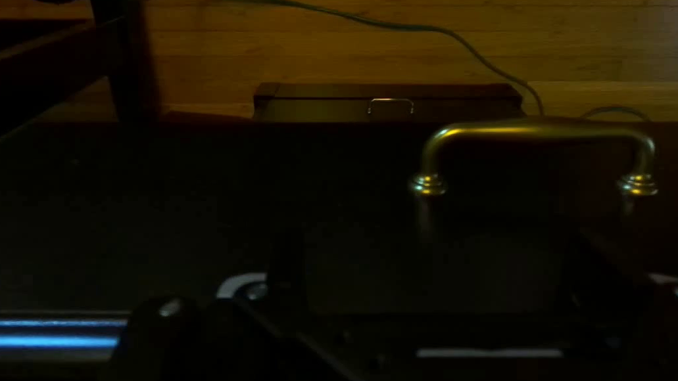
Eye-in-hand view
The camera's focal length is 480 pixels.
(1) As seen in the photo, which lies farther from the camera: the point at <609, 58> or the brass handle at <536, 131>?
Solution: The point at <609, 58>.
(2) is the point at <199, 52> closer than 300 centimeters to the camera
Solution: Yes.
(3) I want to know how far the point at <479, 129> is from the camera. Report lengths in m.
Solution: Around 0.208 meters.
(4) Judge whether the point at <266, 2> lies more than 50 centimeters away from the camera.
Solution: Yes.
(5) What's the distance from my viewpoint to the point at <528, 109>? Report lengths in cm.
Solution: Around 126.6 centimeters.
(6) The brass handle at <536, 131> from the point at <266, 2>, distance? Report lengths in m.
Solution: Around 1.129 meters.
